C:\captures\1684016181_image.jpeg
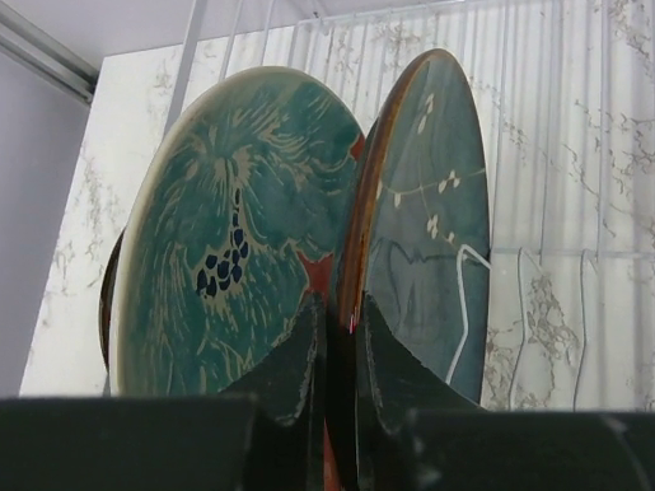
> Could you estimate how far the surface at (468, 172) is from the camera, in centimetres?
24.6cm
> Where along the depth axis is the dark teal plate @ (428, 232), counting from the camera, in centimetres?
20.7cm
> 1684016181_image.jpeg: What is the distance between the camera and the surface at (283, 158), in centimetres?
23.2cm
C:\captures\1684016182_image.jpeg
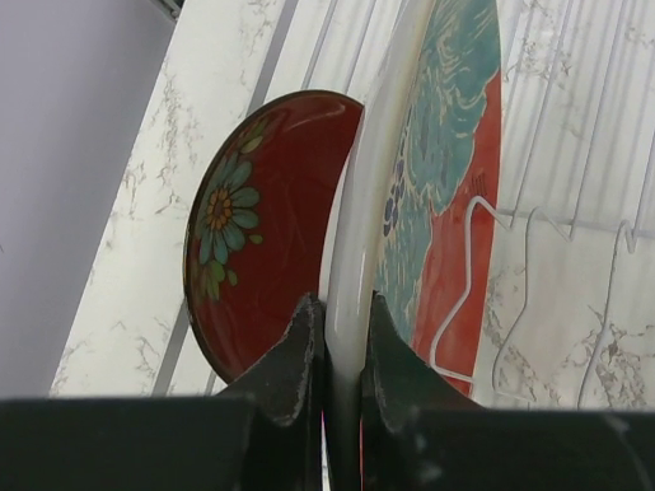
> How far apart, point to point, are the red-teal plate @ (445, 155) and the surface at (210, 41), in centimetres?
31.5cm
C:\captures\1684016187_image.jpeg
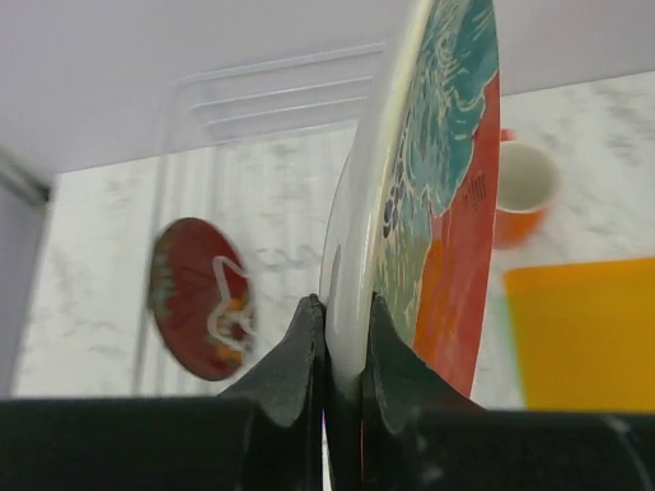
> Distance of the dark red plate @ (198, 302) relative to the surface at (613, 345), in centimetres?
40.2cm
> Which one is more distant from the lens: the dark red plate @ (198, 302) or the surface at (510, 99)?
The surface at (510, 99)
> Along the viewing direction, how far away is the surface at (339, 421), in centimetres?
9.9cm
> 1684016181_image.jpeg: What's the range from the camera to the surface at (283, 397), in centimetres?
7.7cm
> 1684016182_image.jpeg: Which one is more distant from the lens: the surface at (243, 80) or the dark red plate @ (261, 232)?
The surface at (243, 80)
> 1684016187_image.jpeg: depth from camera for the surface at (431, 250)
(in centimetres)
21.7cm
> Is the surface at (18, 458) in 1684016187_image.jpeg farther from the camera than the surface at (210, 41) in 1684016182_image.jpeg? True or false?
False
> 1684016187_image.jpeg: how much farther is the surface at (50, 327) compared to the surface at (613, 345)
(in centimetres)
13.0cm
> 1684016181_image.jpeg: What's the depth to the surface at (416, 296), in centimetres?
19.6cm
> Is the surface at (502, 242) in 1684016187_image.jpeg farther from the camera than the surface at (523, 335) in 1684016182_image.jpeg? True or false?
True
